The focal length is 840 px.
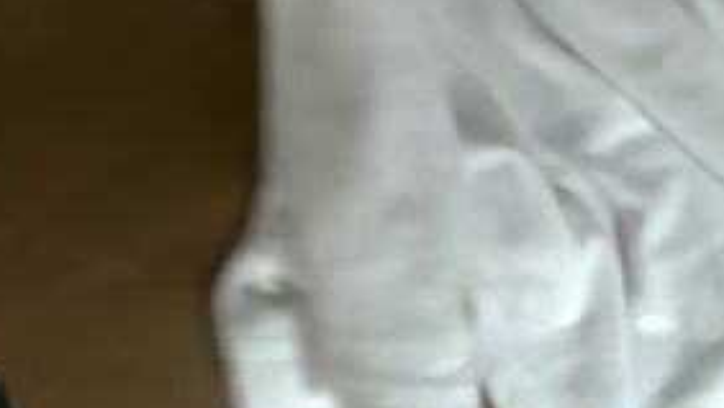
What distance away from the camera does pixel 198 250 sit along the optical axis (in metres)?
0.215

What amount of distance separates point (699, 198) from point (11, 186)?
0.571 ft

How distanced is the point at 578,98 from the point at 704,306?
6.1cm

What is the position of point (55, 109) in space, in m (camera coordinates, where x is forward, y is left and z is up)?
(0.216, 0.078, 0.025)

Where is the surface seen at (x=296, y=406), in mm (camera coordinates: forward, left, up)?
(215, 16, -50)

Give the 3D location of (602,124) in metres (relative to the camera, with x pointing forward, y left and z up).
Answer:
(0.205, -0.060, 0.020)

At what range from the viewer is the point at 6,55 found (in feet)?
0.709

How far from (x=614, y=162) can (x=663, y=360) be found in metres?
0.051

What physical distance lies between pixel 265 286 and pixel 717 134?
12.0 centimetres

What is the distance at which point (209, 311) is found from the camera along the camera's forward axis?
0.707 ft

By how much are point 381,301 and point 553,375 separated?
0.153 feet

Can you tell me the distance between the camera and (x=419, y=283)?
20.8 centimetres

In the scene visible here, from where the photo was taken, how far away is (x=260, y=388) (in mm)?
215

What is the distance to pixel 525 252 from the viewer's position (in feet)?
0.679

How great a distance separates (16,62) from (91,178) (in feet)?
0.117

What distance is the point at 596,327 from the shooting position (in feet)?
0.684

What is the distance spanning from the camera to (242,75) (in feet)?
0.699

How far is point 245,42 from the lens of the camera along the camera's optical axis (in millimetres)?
213
